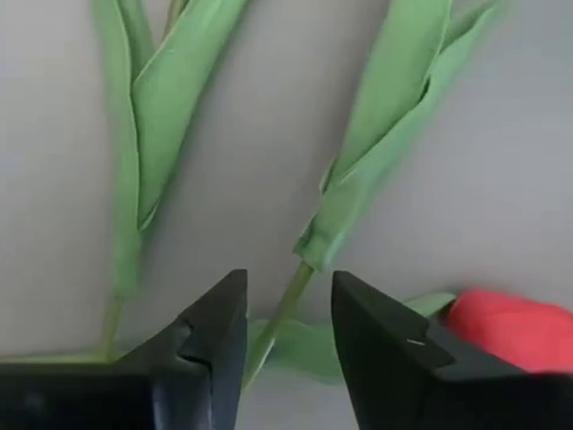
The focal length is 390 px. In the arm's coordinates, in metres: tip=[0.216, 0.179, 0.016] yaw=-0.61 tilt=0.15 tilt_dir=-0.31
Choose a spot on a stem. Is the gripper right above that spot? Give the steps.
Stem: at (290, 299)
Where the gripper would land: (281, 258)
Gap right in the image ≈ 0.001 m
Gap up in the image ≈ -0.009 m
Image right, in the arm's axes = (cos(yaw), sin(yaw)) = (cos(-0.61), sin(-0.61)) = (0.820, -0.573)
Image up, in the arm's axes = (-sin(yaw), cos(yaw)) = (0.573, 0.820)
Move = gap right · image right + gap up · image up = 0.001 · (0.820, -0.573) + (-0.009) · (0.573, 0.820) = (-0.004, -0.008) m
Goal = tip + move = (0.216, 0.179) + (-0.004, -0.008) = (0.212, 0.171) m
Length of the move = √((-0.004)² + (-0.008)²) = 0.009 m
Lined up (within 0.02 m)? 0.009 < 0.02, so yes
